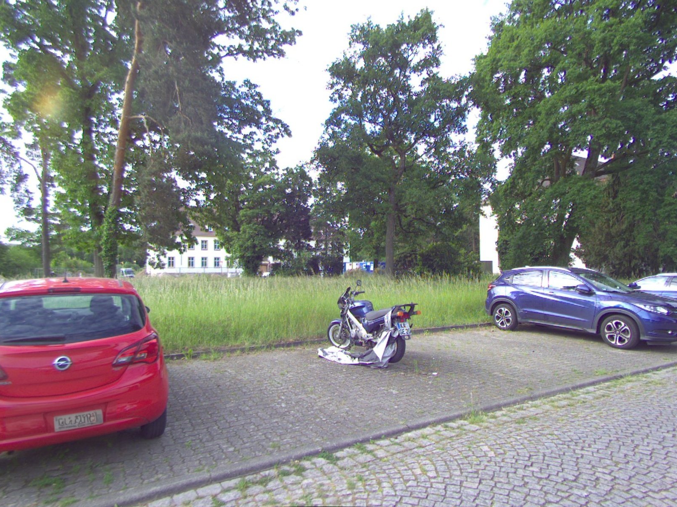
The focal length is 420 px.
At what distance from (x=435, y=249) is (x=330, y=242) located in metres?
18.8

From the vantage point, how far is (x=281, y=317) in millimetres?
8877

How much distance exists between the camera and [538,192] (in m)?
28.3

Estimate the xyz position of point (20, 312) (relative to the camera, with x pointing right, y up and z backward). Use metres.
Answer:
(-2.62, -0.47, -3.35)

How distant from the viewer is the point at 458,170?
1007 inches

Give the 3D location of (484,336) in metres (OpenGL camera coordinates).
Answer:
(3.23, -1.78, -9.31)

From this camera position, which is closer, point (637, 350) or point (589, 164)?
point (637, 350)

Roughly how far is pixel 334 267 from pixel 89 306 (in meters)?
46.5

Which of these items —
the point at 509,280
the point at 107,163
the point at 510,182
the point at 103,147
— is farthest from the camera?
the point at 510,182

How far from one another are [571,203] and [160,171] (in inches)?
937

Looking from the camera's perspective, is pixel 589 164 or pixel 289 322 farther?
pixel 589 164

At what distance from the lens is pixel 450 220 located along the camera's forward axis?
32.7 metres

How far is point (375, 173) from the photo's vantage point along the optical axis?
24056mm

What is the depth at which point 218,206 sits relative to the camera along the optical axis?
30.0 m

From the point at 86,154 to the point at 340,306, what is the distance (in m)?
26.1

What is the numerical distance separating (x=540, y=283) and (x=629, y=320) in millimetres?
1955

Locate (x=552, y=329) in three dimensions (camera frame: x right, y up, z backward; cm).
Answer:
(522, -179, -1032)

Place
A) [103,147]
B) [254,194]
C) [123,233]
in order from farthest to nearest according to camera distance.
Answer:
[254,194] > [123,233] > [103,147]

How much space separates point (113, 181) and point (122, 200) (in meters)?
2.44

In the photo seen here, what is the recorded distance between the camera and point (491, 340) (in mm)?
8928

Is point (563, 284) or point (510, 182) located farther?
point (510, 182)

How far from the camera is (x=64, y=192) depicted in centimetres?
2518

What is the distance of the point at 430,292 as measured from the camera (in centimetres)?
1235
